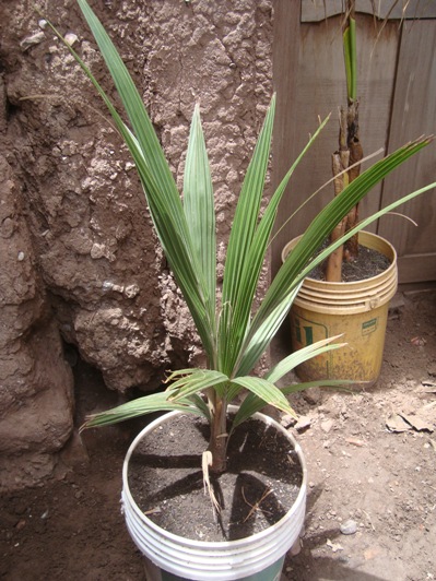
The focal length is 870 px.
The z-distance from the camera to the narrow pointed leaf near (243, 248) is 1.43 m.
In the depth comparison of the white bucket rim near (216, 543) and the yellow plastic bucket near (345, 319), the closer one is the white bucket rim.
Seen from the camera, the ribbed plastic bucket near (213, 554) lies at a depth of 1.42 m.
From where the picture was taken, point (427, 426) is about 2.10 m away.
